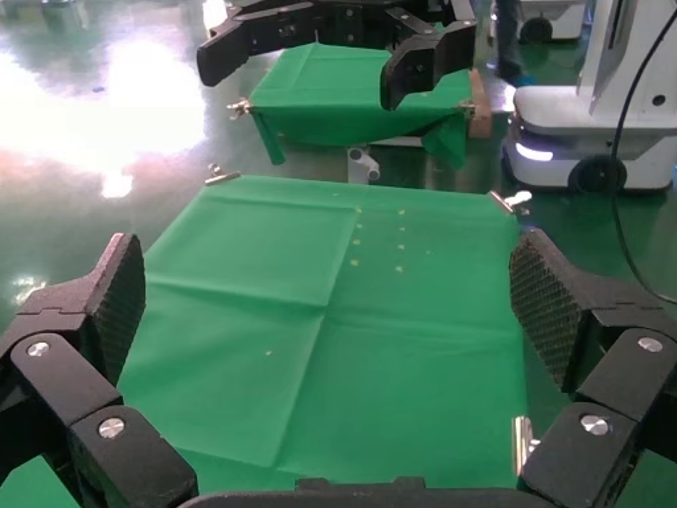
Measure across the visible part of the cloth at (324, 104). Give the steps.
Physical size ≈ 49.7 cm
Edges: (251, 103), (459, 106)
Size in pixels = sqrt((459 - 251)^2 + (106 - 103)^2) = 208 px
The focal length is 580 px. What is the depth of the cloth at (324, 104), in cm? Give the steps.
Depth = focal length * physical size / size in pixels = 580 * 49.7 / 208 = 138.6 cm
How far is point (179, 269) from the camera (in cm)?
84.7
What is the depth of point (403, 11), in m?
0.32
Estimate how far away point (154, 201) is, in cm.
222.1
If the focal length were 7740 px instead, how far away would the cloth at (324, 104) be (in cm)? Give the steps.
Depth = focal length * physical size / size in pixels = 7740 * 49.7 / 208 = 1849.4 cm
